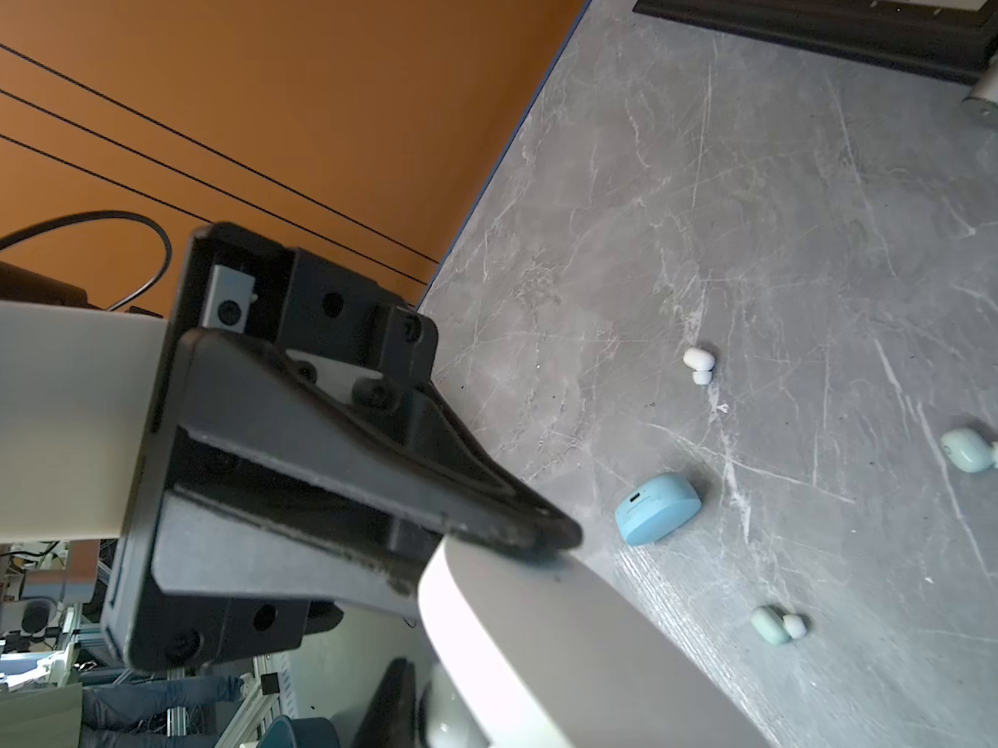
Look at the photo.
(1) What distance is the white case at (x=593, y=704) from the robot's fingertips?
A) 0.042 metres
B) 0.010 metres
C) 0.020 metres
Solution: A
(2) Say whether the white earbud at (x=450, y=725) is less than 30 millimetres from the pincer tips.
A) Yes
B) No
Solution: A
